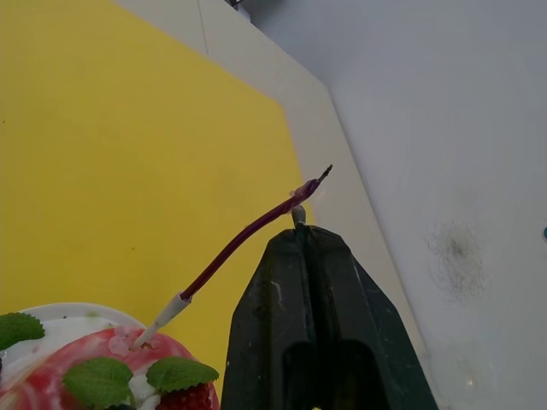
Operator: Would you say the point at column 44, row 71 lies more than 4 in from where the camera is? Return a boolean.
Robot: true
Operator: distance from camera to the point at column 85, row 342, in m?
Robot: 0.136 m
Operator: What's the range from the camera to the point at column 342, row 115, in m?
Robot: 0.761 m
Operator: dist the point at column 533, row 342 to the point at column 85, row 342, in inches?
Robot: 22.7 in
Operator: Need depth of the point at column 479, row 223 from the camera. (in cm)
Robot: 54.8 cm
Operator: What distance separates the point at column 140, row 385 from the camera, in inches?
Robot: 5.2 in
